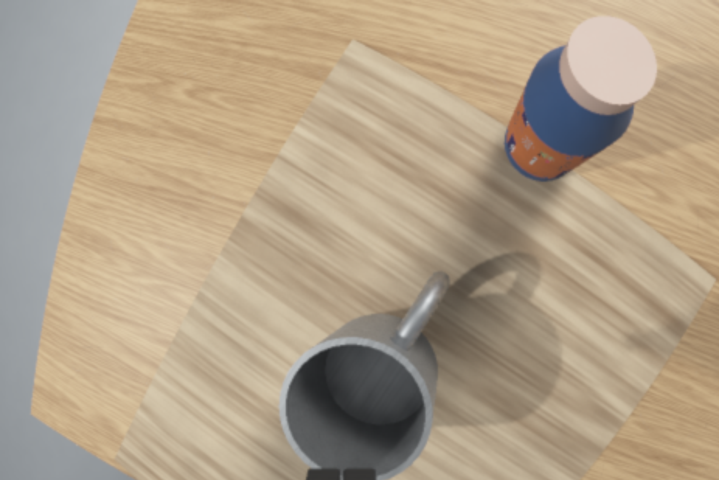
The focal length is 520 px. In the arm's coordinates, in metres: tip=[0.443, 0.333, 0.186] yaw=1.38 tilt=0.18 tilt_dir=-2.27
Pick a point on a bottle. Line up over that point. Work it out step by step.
Bottle: pixel (580, 98)
Spot straight below the gripper: (394, 370)
Offset right in the picture ~ 0.076 m
Offset up in the picture ~ 0.117 m
Picture right, in the arm's axes = (cos(yaw), sin(yaw)) = (cos(1.38), sin(1.38)) = (0.190, 0.982)
Picture up, in the arm's axes = (-sin(yaw), cos(yaw)) = (-0.982, 0.190)
Move = offset right * picture right + offset up * picture up = 0.076 * (0.190, 0.982) + 0.117 * (-0.982, 0.190) = (-0.100, 0.097) m
Goal = tip + move = (0.443, 0.333) + (-0.100, 0.097) = (0.343, 0.430) m
Length of the move = sqrt((-0.100)**2 + 0.097**2) = 0.139 m
Lined up before the move (within 0.02 m)? 0.139 >= 0.02, so no
